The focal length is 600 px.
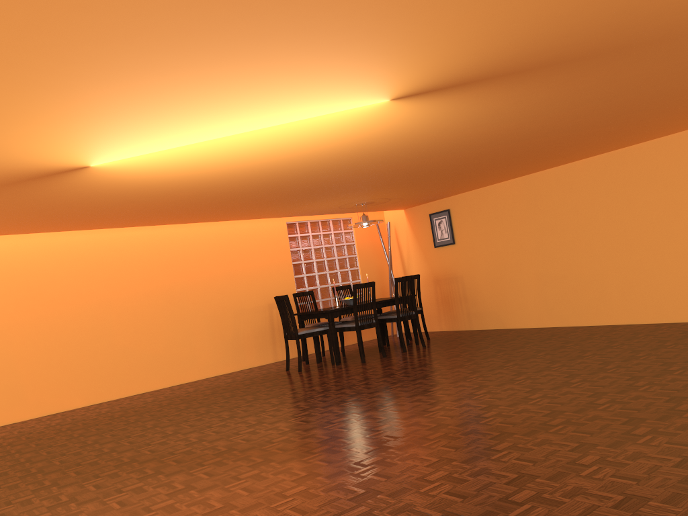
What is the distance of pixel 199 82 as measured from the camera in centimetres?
240

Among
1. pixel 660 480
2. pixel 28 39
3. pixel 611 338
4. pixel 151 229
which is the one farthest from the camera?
pixel 151 229

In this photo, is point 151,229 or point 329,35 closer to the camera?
point 329,35

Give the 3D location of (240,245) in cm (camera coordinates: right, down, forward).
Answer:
(-125, -15, 721)

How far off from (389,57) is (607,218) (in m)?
4.32

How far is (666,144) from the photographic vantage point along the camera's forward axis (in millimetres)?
5456

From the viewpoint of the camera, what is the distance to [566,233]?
635 cm

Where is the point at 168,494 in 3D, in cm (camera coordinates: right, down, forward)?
(-80, 108, 271)

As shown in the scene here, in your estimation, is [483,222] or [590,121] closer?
[590,121]

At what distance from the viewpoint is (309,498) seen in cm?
238

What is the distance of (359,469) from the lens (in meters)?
2.65

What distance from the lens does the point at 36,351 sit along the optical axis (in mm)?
5767

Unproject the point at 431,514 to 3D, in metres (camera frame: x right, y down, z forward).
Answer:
(0.30, 0.88, 2.04)

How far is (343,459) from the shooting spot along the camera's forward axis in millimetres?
2840

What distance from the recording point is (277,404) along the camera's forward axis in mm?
4515

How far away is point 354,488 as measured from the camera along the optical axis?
2.41m

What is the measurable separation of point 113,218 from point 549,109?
12.4 feet

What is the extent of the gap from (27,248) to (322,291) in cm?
351

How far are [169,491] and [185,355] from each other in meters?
4.00

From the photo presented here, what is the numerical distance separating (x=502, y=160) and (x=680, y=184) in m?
1.61

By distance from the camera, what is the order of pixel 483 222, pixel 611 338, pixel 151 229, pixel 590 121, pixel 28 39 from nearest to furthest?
pixel 28 39, pixel 590 121, pixel 611 338, pixel 151 229, pixel 483 222

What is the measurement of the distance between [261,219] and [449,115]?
4.26m

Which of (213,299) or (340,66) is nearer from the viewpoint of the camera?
(340,66)
